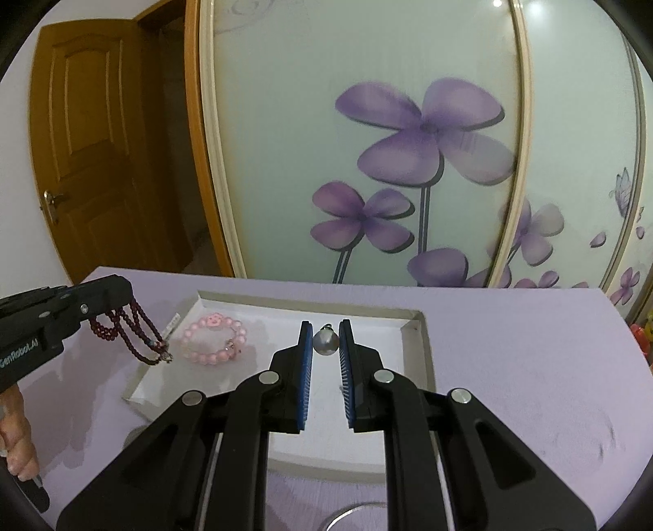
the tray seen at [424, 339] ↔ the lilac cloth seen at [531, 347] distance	0.159 m.
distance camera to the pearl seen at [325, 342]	0.118 m.
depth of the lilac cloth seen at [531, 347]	0.225 m.
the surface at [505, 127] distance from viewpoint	0.440 m.
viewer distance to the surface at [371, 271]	0.733 m.
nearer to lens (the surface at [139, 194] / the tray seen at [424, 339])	The tray seen at [424, 339].
